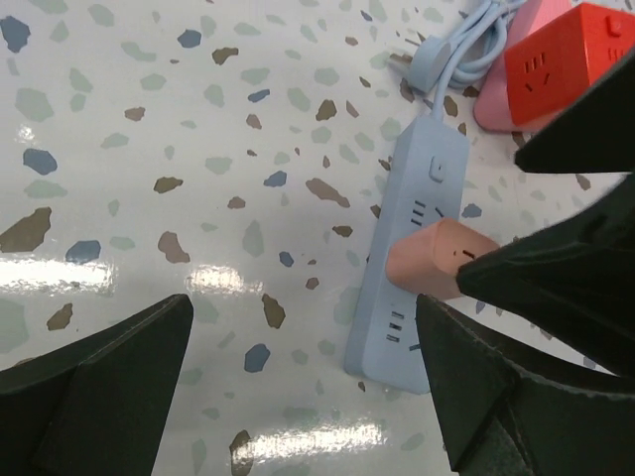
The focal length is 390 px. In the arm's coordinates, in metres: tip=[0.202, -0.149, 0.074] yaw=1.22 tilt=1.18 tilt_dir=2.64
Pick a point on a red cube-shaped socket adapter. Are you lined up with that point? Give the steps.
Red cube-shaped socket adapter: pixel (561, 55)
Where the gripper would land if lowered vertically: (263, 322)
Gap right in the picture ≈ 0.163 m
Gap up in the picture ≈ 0.165 m
Picture right, in the arm's axes = (cos(yaw), sin(yaw)) = (cos(1.22), sin(1.22)) = (0.344, 0.939)
Picture up, in the arm's axes = (-sin(yaw), cos(yaw)) = (-0.939, 0.344)
Move = gap right × picture right + gap up × picture up = 0.163 × (0.344, 0.939) + 0.165 × (-0.939, 0.344) = (-0.099, 0.210) m
Target = tip + move = (0.202, -0.149) + (-0.099, 0.210) = (0.103, 0.061) m
Distance to move = √((-0.099)² + 0.210²) = 0.232 m
Lined up (within 0.02 m)? 0.232 ≥ 0.02, so no
